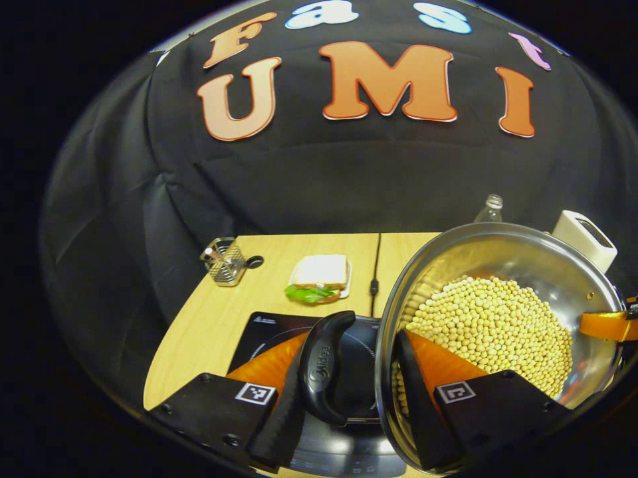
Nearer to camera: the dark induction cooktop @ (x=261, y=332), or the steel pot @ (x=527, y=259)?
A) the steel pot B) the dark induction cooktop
A)
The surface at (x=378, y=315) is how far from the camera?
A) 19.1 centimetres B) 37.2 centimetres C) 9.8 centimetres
B)
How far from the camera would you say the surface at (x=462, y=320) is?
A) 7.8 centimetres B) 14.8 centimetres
B)
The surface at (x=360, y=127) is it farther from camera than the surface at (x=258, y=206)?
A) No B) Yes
A)
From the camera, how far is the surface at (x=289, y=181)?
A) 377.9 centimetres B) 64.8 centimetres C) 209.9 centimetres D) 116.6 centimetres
B)
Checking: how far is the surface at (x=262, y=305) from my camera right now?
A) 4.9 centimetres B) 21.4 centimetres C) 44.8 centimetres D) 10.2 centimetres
C)
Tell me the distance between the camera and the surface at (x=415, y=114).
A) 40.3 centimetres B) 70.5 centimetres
A)
